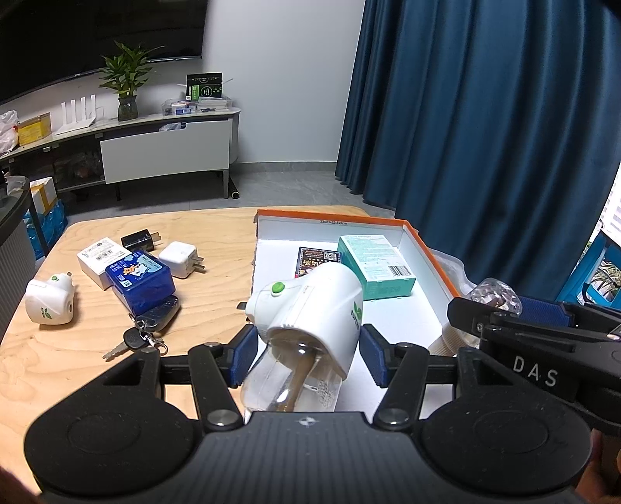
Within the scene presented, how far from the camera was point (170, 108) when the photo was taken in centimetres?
112.0

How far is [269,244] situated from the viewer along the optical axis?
41.4 centimetres

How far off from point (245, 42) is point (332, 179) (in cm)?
103.2

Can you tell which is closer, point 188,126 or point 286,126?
point 188,126

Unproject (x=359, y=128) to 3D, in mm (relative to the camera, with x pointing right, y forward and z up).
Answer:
(288, 1507, 782)

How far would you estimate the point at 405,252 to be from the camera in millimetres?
421

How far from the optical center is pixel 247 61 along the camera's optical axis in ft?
4.210

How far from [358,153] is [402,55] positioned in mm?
634

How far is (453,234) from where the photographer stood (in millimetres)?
1136

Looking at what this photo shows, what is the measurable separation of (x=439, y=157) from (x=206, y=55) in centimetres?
130.6

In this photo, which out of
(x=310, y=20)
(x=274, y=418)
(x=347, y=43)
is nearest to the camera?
(x=274, y=418)

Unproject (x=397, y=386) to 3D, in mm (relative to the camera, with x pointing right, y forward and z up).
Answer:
(25, 75, -34)

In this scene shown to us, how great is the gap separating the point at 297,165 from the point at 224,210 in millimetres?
1431

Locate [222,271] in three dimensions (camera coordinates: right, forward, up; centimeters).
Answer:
(-10.9, 35.5, -0.8)

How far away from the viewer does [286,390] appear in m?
0.117

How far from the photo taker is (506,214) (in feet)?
2.806

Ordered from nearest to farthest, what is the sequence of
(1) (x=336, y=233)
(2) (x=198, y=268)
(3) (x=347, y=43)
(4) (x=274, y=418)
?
(4) (x=274, y=418) → (2) (x=198, y=268) → (1) (x=336, y=233) → (3) (x=347, y=43)

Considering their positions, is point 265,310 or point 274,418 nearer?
point 274,418

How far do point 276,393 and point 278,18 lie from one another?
69.49 inches

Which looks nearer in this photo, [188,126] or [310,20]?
[188,126]

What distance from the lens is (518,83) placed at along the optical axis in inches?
25.78

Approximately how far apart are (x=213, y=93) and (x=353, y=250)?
4.550 ft

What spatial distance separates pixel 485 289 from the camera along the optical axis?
0.494 feet
